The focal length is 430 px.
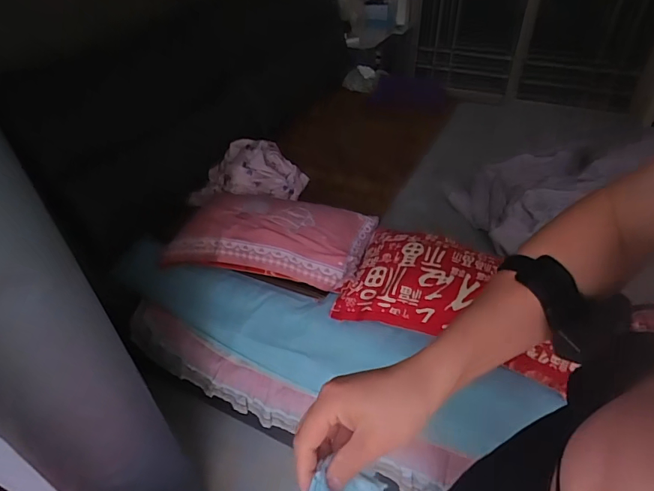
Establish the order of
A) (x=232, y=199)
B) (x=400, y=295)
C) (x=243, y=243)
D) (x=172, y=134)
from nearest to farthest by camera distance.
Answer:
(x=400, y=295) < (x=243, y=243) < (x=232, y=199) < (x=172, y=134)

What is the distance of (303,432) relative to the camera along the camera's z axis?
0.351 metres

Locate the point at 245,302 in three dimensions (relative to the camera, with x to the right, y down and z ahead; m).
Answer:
(-0.259, 0.183, 1.373)

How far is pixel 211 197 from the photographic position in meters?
1.758

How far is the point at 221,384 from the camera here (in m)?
1.275

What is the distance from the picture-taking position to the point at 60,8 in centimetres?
152.0

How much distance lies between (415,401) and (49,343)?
0.622 m

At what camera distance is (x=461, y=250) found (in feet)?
4.164

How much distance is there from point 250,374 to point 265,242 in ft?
1.344

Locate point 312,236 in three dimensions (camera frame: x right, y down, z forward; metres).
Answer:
(-0.047, -0.030, 1.380)

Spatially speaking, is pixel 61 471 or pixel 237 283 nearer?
pixel 61 471

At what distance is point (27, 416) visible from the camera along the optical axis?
0.692 metres

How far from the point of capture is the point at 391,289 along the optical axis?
3.968ft

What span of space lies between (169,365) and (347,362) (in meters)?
0.596

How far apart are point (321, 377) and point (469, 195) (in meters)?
1.017

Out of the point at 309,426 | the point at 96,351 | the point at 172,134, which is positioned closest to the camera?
the point at 309,426

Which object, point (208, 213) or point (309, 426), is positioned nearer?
point (309, 426)

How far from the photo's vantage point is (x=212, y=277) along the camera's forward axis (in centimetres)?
144.2

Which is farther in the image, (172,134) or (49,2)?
(172,134)

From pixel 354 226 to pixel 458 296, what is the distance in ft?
1.580

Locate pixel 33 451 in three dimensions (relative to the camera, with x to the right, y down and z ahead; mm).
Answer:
(-489, 343, 718)

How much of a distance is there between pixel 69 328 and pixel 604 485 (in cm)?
74.5

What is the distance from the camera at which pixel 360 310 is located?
4.019 feet
